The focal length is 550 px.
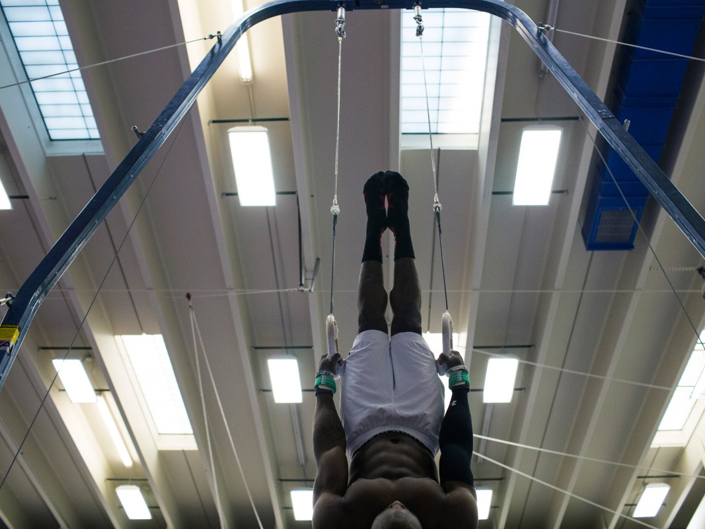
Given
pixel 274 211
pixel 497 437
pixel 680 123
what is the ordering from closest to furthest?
pixel 680 123, pixel 274 211, pixel 497 437

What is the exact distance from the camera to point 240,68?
6.44 meters

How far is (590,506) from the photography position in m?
9.88

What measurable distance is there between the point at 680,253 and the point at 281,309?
18.0 feet

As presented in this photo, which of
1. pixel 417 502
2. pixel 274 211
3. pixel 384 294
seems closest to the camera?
pixel 417 502

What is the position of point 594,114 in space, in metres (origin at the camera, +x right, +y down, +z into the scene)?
(1.51, -0.94, 3.37)

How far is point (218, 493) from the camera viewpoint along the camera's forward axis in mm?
9065

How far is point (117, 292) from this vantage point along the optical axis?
7.72 meters

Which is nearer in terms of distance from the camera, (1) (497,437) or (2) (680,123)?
(2) (680,123)

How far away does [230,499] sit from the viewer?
9854 millimetres

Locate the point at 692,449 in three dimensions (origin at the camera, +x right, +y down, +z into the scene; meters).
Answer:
(5.50, 2.98, 8.69)

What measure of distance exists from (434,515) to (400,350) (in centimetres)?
125

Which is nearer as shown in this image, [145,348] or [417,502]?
[417,502]

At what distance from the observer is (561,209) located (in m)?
7.06

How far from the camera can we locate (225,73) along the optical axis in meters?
6.61

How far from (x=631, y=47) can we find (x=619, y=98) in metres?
0.52

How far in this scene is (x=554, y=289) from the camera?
23.3ft

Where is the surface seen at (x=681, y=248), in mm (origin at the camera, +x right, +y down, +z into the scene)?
(4262, -209, 6969)

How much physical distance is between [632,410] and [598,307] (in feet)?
6.68

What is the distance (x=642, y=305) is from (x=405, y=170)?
373 centimetres

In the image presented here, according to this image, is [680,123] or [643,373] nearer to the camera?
[680,123]

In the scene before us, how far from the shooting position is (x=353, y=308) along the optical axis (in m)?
7.71

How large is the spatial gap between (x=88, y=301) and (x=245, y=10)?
432 centimetres
